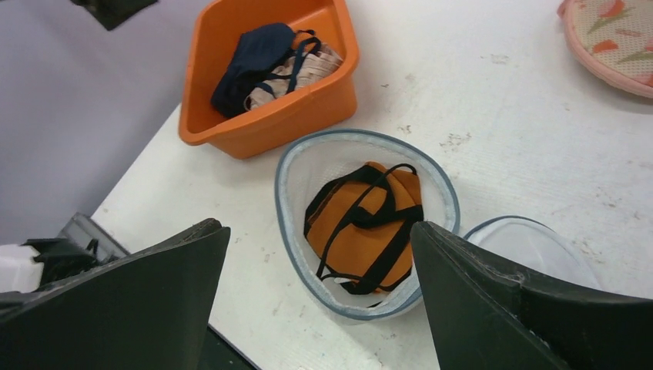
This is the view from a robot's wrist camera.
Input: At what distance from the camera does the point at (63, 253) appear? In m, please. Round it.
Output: The camera is 0.40 m from the point at (63, 253).
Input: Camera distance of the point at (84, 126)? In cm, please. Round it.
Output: Looks like 64 cm.
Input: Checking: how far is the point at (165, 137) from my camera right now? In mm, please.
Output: It's roughly 686 mm from the lens.
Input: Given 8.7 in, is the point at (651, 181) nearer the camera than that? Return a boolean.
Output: false
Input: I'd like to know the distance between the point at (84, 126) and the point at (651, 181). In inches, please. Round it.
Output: I get 34 in.
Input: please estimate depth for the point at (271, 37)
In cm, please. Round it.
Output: The point at (271, 37) sits about 61 cm away.
